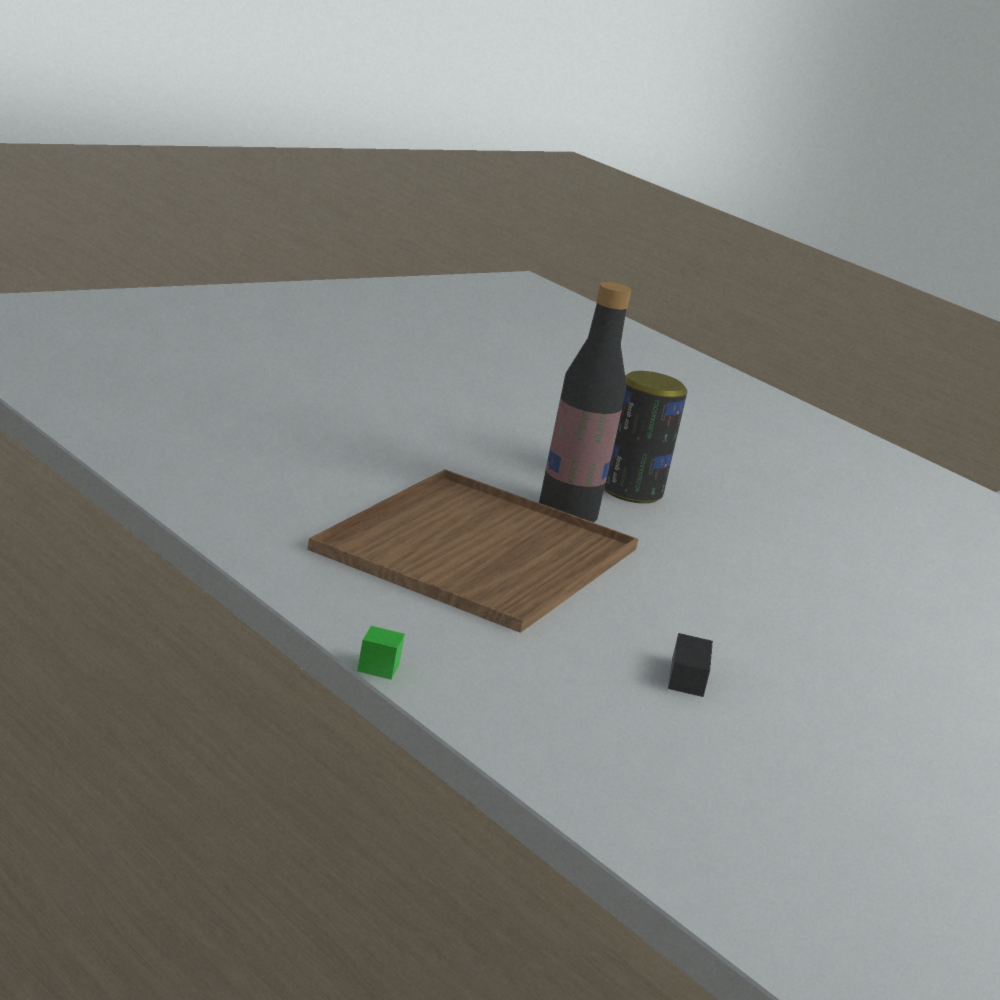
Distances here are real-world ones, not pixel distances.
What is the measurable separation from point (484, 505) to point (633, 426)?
178mm

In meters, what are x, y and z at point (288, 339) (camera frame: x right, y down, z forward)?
(-0.247, -0.188, 2.158)

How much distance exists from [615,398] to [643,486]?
144mm

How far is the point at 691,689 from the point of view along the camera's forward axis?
149.0 cm

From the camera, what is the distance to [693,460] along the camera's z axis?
6.638 ft

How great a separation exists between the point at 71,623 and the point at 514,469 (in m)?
1.44

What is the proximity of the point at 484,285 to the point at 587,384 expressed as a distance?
831mm

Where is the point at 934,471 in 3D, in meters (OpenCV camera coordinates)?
(0.504, -0.033, 2.142)

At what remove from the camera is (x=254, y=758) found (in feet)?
9.23

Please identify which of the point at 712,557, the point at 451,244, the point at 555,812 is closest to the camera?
the point at 555,812

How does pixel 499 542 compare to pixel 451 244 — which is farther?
pixel 451 244

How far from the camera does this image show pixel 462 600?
5.110 feet

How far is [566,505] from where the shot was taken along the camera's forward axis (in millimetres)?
1780

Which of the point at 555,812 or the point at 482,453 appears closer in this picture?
the point at 555,812

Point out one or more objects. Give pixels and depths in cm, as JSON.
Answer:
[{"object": "block", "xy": [690, 665], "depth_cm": 148.3}, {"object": "can", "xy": [645, 437], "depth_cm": 184.0}]

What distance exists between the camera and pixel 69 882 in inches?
96.04

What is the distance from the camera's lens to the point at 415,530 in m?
1.69

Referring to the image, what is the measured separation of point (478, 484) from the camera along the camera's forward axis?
181.2 cm
